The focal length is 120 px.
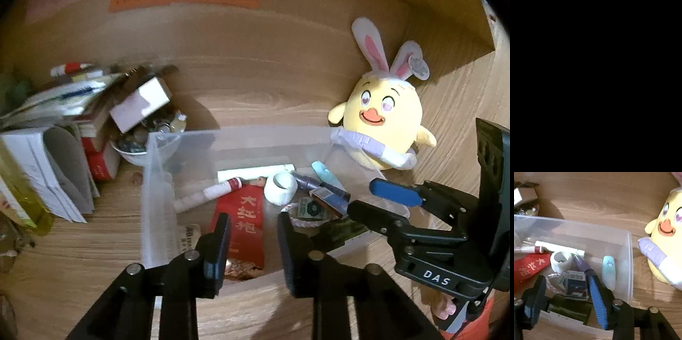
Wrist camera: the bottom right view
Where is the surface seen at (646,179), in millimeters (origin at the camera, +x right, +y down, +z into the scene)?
(118, -158, 219)

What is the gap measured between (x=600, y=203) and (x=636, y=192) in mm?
93

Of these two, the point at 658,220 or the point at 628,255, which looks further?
the point at 658,220

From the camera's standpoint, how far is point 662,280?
20.4 centimetres

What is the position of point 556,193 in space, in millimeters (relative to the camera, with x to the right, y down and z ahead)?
(-99, -159, 275)

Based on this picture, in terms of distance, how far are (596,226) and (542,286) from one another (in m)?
0.141

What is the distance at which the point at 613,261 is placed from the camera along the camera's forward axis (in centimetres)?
23.5

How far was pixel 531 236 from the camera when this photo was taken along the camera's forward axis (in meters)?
0.242

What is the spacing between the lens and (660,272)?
16.7cm

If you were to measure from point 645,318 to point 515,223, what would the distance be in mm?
282

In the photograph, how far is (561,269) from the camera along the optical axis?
0.204 meters

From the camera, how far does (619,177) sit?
0.228 meters

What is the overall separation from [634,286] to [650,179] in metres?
0.222

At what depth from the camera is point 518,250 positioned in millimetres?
218

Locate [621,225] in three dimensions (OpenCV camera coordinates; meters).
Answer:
(0.063, -0.077, 0.311)

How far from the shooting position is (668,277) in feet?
0.513

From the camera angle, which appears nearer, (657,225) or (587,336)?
(587,336)

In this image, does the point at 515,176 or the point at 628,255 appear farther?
the point at 515,176

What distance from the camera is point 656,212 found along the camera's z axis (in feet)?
0.878

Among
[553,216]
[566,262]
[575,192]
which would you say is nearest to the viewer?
[566,262]

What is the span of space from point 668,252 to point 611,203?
0.577ft

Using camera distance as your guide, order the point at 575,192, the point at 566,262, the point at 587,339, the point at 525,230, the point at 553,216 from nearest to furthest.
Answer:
the point at 587,339
the point at 566,262
the point at 525,230
the point at 575,192
the point at 553,216

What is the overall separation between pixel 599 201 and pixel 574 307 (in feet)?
0.780
